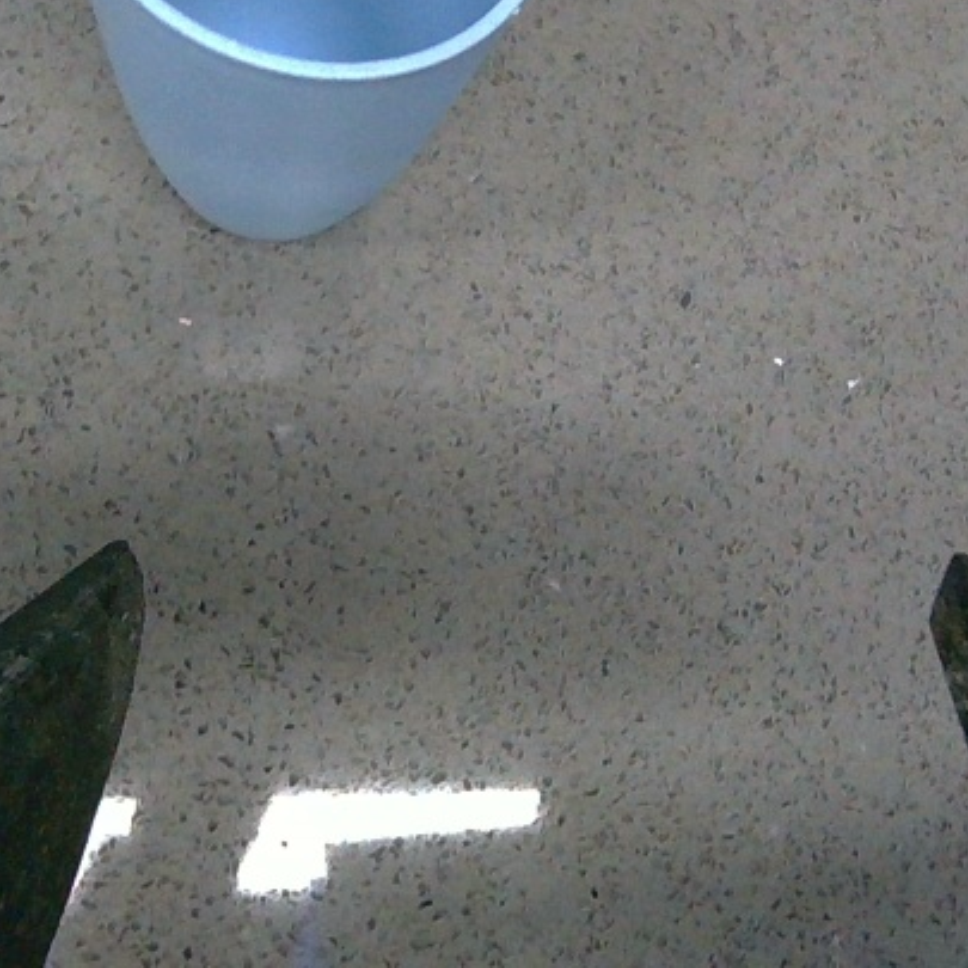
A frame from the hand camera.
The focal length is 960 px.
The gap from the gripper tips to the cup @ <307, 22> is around 180 mm.
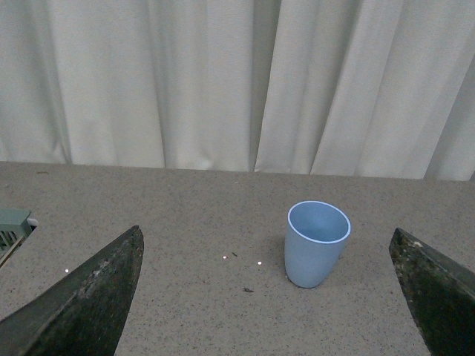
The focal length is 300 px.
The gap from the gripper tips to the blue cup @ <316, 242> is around 253 mm.
